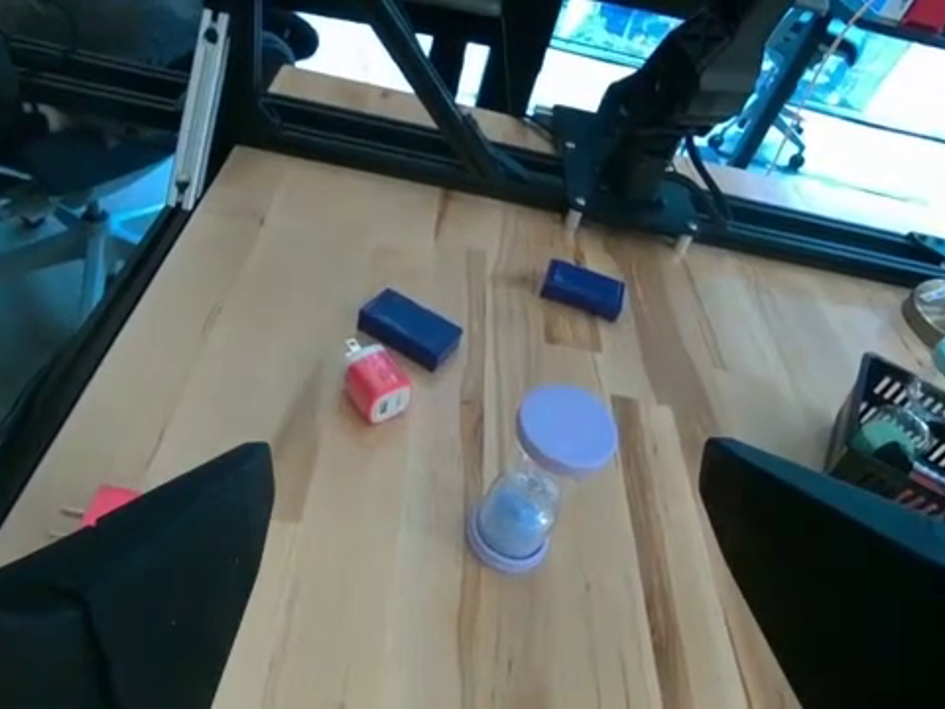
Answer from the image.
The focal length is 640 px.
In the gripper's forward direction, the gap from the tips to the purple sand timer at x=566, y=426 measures 15.0 centimetres.
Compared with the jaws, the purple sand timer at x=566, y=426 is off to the right.
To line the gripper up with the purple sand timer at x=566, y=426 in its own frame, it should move 4.3 centimetres to the right and 7.0 centimetres down.
